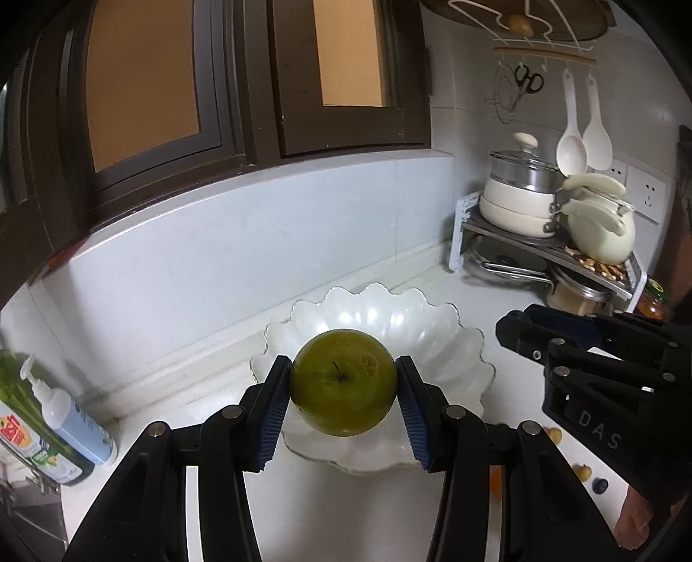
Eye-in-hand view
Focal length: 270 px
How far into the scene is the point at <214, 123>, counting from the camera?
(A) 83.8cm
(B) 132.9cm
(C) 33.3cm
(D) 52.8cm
C
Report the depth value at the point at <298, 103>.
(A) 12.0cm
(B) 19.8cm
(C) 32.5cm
C
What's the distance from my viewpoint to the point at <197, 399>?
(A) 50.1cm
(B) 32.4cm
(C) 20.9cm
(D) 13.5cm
B
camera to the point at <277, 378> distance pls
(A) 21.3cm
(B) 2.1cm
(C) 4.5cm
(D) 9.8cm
D
